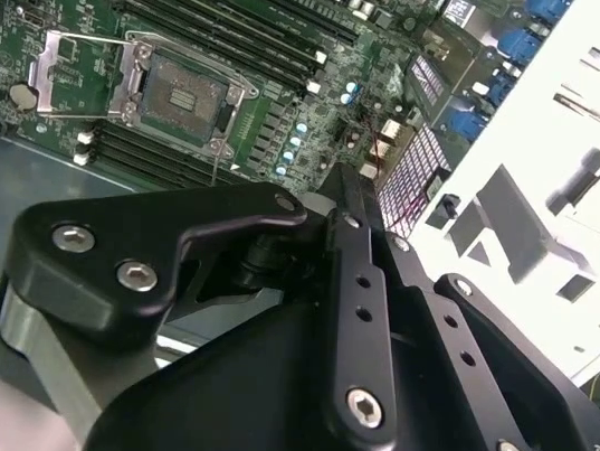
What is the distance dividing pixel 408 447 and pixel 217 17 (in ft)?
1.010

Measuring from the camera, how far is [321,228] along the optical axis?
12.1 cm

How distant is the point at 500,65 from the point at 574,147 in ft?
0.646

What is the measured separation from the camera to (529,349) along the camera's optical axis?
0.098 m

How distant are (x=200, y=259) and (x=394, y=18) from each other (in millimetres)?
269

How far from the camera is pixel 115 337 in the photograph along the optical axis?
6.7 cm

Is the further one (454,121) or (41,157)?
(41,157)

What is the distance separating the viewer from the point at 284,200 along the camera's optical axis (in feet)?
0.377

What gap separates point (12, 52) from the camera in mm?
333

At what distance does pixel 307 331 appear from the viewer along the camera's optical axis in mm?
85

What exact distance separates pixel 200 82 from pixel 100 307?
29.5 centimetres

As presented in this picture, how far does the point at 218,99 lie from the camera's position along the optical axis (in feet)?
1.109

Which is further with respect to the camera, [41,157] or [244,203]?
[41,157]

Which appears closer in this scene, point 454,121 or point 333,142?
point 454,121

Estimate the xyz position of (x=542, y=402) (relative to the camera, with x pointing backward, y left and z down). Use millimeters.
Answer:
(-88, -49, 36)

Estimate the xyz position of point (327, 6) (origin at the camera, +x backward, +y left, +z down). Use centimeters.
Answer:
(-29.8, -1.9, -15.1)

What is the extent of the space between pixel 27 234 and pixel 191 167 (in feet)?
1.027

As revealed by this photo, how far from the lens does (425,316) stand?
93 millimetres

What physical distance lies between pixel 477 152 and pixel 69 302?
0.567ft

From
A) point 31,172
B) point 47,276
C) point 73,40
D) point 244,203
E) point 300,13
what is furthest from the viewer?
point 31,172

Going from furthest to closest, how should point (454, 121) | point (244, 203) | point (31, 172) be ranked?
point (31, 172)
point (454, 121)
point (244, 203)

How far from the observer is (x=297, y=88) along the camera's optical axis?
0.326 meters

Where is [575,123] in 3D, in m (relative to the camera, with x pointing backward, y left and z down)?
(-0.342, -0.222, -0.082)
